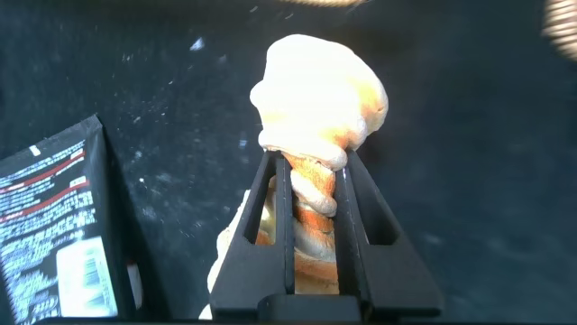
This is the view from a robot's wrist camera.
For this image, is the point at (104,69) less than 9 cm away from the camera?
No.
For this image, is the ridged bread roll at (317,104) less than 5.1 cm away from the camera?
No.
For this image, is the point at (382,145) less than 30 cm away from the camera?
Yes.
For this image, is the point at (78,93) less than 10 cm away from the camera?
No.
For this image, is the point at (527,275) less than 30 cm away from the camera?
Yes.
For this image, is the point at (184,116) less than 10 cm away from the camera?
No.
